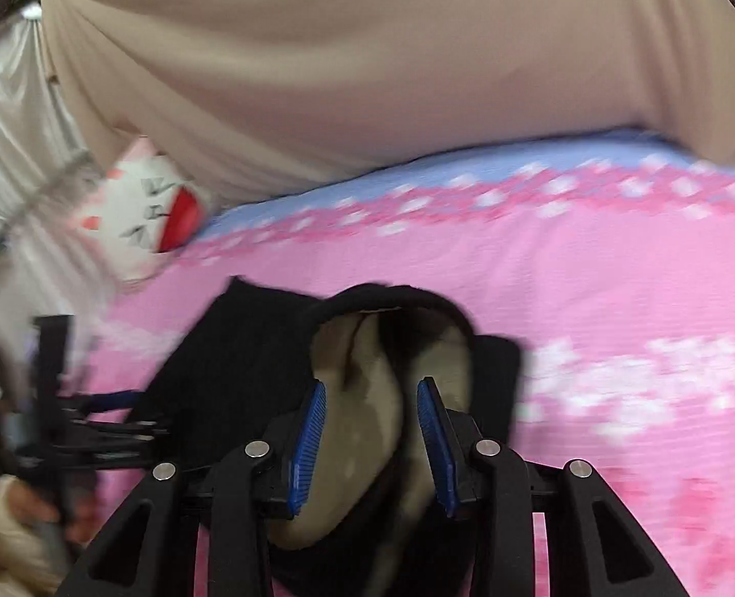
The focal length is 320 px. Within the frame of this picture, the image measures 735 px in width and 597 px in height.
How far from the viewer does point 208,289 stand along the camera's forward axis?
45.2cm

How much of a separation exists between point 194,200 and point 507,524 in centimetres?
88.4

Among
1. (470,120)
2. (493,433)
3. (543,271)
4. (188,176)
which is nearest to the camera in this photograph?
(493,433)

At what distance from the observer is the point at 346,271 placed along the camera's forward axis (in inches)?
12.99

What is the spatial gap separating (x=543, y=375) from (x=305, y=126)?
482mm

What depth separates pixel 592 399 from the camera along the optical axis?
137mm

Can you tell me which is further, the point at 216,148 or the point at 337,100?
the point at 216,148

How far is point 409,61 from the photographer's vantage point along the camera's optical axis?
0.31 meters

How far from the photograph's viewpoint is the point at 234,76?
0.38 meters

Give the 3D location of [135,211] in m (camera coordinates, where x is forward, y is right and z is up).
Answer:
(0.627, -0.589, 0.226)

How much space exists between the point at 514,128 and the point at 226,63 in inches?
17.57

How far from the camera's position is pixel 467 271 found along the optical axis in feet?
0.85

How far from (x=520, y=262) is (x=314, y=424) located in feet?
0.71

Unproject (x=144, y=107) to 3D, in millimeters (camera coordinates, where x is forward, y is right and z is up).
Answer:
(506, -525, 457)

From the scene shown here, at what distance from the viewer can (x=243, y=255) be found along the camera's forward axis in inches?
19.75

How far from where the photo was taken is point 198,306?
42.0 cm

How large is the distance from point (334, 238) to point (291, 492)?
360 mm

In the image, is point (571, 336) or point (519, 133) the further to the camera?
point (519, 133)

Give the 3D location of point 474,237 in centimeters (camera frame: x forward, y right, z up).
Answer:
(29.1, 10.3, 6.0)

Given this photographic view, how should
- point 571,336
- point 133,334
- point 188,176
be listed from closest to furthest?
point 571,336, point 133,334, point 188,176

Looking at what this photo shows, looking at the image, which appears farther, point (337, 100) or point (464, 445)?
point (337, 100)

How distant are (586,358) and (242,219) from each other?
0.70 metres

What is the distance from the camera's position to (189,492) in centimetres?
6.1
